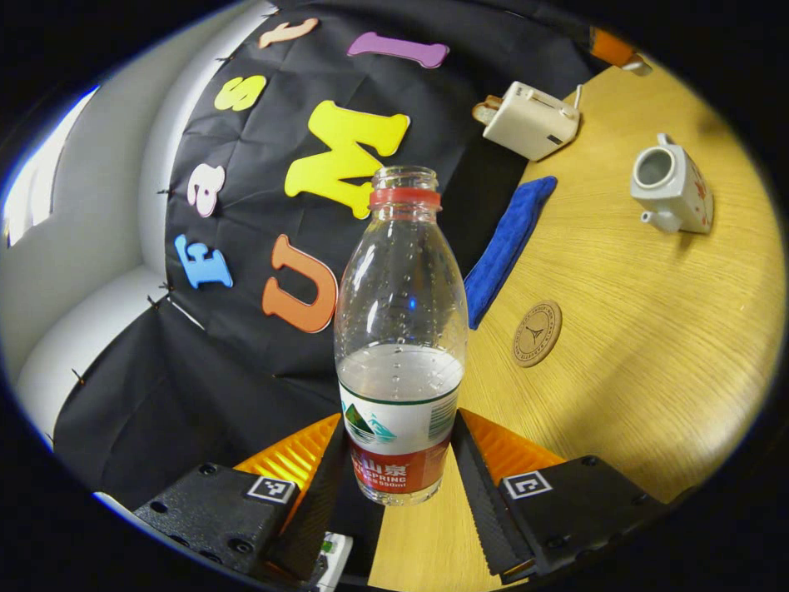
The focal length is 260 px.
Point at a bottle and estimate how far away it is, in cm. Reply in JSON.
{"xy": [401, 300], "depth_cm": 9.5}
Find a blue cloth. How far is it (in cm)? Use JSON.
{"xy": [487, 277], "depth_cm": 53.9}
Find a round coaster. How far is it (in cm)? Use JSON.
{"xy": [542, 321], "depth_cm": 32.0}
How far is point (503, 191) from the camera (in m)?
0.542
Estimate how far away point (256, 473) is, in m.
0.070
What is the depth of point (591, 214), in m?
0.289
